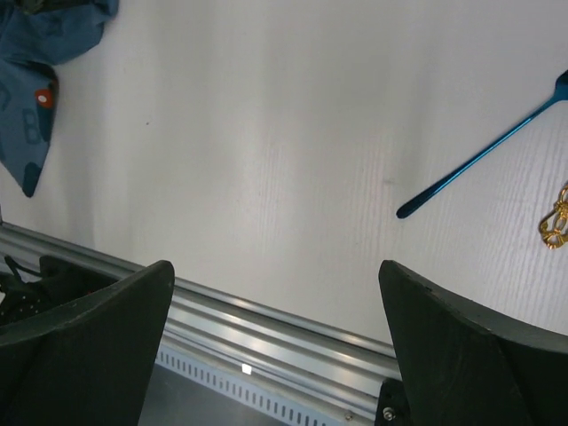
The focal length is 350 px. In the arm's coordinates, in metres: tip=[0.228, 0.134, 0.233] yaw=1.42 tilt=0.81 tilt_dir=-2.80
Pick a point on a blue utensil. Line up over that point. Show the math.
Blue utensil: pixel (561, 90)
Going straight down, the gripper lands at: (375, 200)
Offset right in the image ~ 0.138 m
Offset up in the image ~ 0.096 m
Image right, in the arm's axes = (cos(yaw), sin(yaw)) = (cos(1.42), sin(1.42)) = (0.150, 0.989)
Image up, in the arm's axes = (-sin(yaw), cos(yaw)) = (-0.989, 0.150)
Move = offset right * image right + offset up * image up = 0.138 * (0.150, 0.989) + 0.096 * (-0.989, 0.150) = (-0.074, 0.151) m
Target = tip + move = (0.228, 0.134) + (-0.074, 0.151) = (0.154, 0.285) m
Distance to move = sqrt((-0.074)**2 + 0.151**2) = 0.168 m
Lined up before moving (within 0.02 m)? 0.168 >= 0.02, so no
